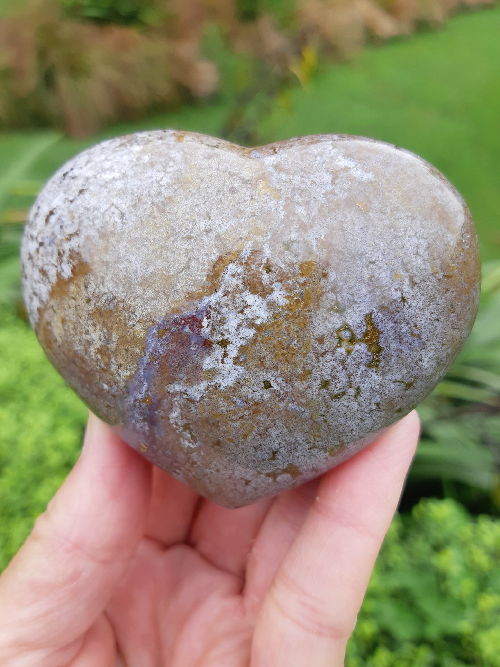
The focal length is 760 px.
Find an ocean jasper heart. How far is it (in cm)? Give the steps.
Location: (248, 297)
Edge pixels: (25, 294), (475, 301)
Size in the image = sqrt((475 - 25)^2 + (301 - 294)^2) = 450 px
Physical size: about 9.4 cm
Distance from the camera = focal length * physical size / size in the image = 760 * 9.4 / 450 = 15.9 cm
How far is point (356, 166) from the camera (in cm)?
15.9
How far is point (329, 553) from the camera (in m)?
0.179
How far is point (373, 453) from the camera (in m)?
0.185
